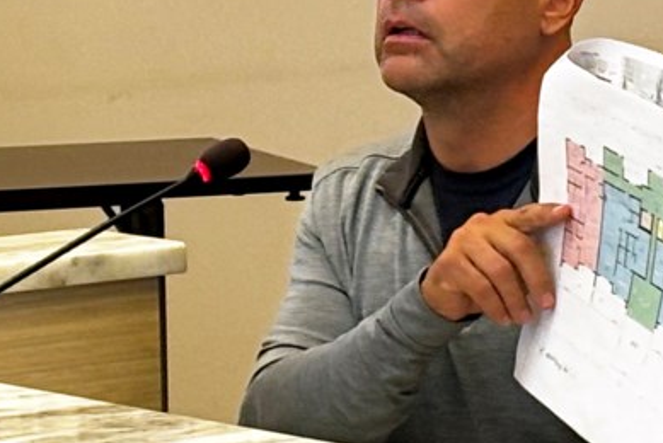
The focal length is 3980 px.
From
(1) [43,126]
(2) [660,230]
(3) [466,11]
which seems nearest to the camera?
(2) [660,230]

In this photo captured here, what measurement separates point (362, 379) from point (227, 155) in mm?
253

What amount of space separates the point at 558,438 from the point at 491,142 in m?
0.28

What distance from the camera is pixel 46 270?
424 cm

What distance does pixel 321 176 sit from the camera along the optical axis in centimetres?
383

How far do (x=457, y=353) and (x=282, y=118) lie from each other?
4807 mm

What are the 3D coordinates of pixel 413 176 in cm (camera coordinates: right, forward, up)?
(8, 368, 4)

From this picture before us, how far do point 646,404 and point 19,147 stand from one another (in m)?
4.85

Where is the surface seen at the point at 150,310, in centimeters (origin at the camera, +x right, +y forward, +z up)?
(-20, 440, -10)

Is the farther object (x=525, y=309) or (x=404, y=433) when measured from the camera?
(x=404, y=433)

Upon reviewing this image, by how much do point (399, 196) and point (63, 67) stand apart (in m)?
4.28

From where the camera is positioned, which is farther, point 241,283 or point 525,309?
point 241,283

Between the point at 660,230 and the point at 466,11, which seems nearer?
the point at 660,230

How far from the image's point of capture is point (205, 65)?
8.14 metres

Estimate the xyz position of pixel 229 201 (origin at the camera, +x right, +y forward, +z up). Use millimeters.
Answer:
(-211, 8244, 40)

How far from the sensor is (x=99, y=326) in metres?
4.34

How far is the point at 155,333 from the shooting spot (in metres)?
4.41

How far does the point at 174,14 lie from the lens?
8046 millimetres

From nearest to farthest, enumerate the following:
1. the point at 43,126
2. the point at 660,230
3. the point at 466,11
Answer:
the point at 660,230 < the point at 466,11 < the point at 43,126

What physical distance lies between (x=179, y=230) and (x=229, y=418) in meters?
0.48

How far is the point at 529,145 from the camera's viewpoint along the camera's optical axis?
3600mm

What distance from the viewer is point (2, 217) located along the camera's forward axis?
7827 millimetres

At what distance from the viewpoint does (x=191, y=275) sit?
27.2 feet
